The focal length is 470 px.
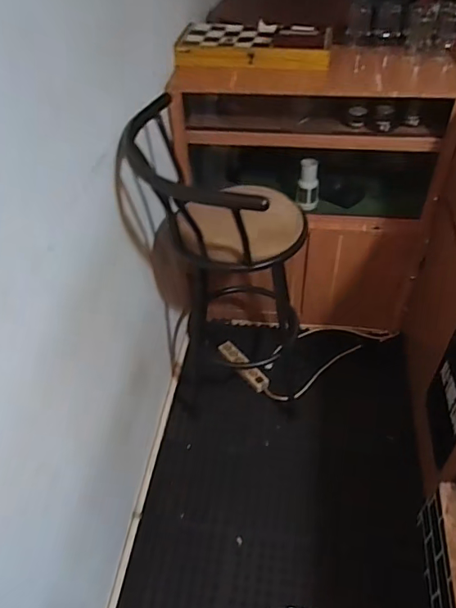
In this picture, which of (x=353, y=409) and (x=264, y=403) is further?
(x=353, y=409)

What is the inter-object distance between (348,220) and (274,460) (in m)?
0.945

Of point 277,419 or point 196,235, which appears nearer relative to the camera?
point 196,235

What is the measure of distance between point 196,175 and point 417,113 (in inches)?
37.53

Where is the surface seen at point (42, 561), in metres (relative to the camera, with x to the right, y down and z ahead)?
(-0.371, 0.517, 0.902)

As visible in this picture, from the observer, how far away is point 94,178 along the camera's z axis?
105.1cm

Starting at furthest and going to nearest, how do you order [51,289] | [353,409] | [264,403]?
[353,409]
[264,403]
[51,289]

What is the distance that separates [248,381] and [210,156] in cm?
99.4

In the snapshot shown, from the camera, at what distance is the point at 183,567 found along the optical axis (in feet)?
4.520

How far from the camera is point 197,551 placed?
55.29 inches

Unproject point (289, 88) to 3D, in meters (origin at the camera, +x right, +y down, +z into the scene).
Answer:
(0.199, -0.680, 1.581)

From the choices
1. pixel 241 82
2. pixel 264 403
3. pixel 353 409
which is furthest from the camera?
pixel 353 409

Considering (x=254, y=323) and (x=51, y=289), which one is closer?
(x=51, y=289)

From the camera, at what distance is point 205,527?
4.792 ft

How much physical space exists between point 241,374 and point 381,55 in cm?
123.9

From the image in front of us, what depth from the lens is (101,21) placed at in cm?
100.8

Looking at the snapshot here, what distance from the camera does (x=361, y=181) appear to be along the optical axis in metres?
1.864

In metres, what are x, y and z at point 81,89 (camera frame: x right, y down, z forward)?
(-0.282, -0.408, 0.973)

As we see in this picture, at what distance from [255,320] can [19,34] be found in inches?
60.03

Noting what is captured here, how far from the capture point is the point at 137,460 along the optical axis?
1427 mm

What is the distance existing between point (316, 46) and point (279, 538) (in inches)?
63.93

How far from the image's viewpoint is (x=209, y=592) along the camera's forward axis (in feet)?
4.349

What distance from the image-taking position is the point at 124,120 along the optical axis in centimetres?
119.5
